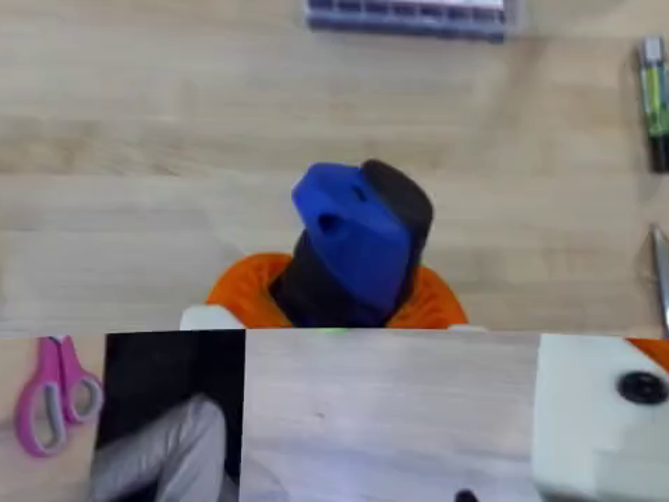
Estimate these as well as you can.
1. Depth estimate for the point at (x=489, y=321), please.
Looks like 18.2 in.
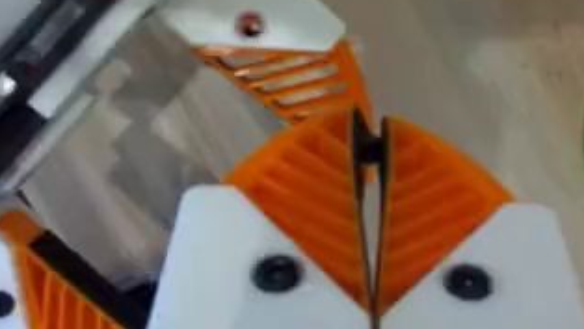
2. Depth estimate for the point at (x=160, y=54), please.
Looks like 16.2 in.
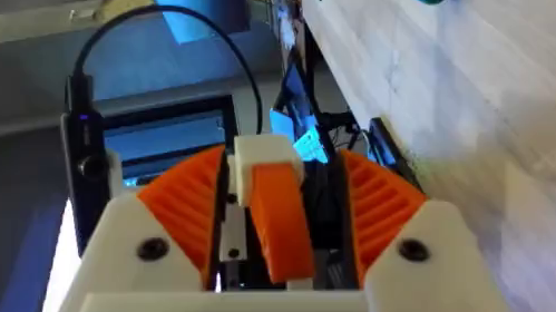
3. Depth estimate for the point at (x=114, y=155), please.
Looks like 12.8 in.
